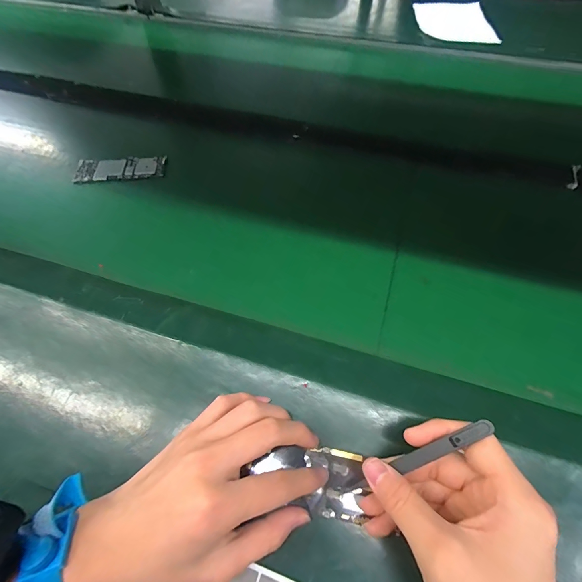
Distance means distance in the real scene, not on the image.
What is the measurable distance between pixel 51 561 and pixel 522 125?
110.5 cm

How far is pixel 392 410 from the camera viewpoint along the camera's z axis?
0.260m

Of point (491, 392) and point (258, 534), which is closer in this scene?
point (258, 534)

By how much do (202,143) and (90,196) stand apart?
291 millimetres

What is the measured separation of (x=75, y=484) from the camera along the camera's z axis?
0.202m

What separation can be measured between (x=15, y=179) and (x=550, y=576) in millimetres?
681

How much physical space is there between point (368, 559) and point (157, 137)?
2.434ft

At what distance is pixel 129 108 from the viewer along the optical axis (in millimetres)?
597

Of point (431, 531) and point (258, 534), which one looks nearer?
point (431, 531)

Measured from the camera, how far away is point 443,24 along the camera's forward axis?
66.0cm

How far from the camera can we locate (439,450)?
205mm

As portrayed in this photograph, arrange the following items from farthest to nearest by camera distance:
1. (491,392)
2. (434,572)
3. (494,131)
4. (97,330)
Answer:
(494,131) → (97,330) → (491,392) → (434,572)

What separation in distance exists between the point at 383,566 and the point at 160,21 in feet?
3.236

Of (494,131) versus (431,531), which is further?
(494,131)

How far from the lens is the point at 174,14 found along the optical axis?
2.230ft

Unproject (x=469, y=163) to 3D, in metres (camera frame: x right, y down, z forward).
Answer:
(0.505, -0.361, 0.891)

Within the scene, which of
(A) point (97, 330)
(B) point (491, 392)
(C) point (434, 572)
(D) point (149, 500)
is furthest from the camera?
(A) point (97, 330)

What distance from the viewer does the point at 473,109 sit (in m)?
0.829

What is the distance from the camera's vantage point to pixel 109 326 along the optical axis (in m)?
0.310

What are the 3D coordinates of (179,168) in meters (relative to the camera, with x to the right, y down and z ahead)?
(-0.238, -0.263, 0.675)

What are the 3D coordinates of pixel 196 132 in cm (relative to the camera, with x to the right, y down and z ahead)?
(-19.6, -32.9, 65.3)

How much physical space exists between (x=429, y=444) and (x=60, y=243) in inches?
22.32

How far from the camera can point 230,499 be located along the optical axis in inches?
7.17
